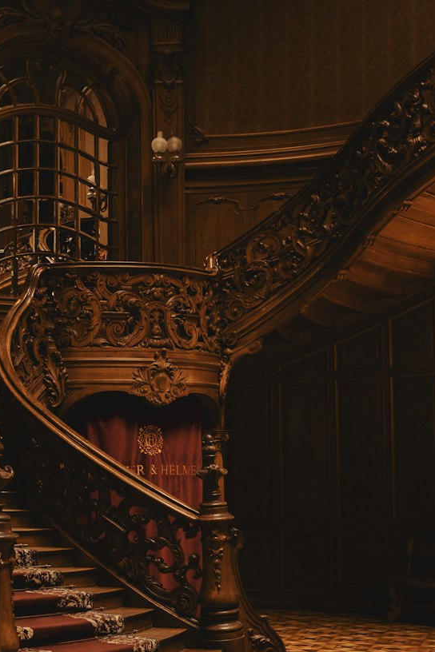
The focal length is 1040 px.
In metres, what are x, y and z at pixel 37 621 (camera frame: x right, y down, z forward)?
(-0.93, 1.54, 5.30)

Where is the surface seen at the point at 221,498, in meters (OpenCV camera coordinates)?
(0.02, 0.96, 5.74)

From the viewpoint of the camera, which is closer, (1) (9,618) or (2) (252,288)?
(1) (9,618)

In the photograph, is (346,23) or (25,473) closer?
(25,473)

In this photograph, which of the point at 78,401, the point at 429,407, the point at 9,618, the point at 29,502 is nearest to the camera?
the point at 9,618

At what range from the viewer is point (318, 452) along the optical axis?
1026 centimetres

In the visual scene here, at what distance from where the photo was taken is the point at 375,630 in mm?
8772

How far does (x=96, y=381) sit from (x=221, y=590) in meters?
2.94

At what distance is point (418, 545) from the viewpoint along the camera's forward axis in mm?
9291

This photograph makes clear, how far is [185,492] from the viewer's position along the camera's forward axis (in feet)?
29.6

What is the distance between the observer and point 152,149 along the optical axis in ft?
36.0

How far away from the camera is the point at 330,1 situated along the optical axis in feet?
36.7

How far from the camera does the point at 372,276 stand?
8630 millimetres

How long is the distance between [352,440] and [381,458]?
343 mm

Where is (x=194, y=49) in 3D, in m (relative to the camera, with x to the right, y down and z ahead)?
(-0.26, -2.99, 11.48)

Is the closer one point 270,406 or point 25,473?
point 25,473

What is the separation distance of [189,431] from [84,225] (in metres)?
3.14

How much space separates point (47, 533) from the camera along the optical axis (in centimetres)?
626

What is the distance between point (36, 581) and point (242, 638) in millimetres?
1189

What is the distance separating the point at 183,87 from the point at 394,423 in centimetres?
429

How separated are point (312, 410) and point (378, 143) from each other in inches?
135

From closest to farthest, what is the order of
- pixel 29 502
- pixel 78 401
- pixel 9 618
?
1. pixel 9 618
2. pixel 29 502
3. pixel 78 401

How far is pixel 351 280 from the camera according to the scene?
855 centimetres
